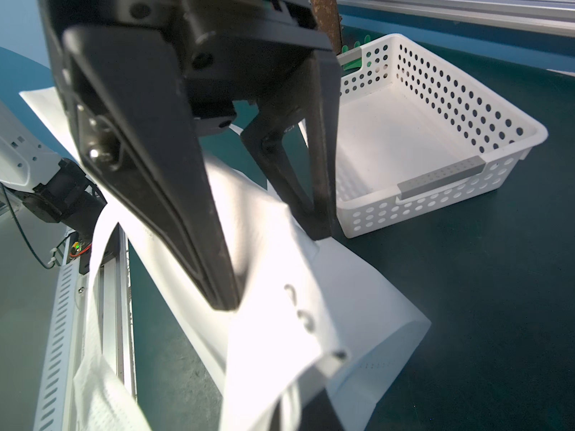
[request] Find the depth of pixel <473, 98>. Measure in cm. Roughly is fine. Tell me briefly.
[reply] From the lens, pixel <473, 98> is about 31 cm away.
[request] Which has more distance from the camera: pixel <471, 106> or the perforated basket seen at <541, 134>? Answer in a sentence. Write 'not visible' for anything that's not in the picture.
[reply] Comparing how far the perforated basket seen at <541, 134> and pixel <471, 106> are from the camera, the farther is pixel <471, 106>.
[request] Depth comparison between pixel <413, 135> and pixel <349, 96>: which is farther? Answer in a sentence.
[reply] Between pixel <349, 96> and pixel <413, 135>, the one that lies farther from the camera is pixel <349, 96>.
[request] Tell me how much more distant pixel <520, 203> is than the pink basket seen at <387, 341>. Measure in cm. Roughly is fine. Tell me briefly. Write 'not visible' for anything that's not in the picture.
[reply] not visible
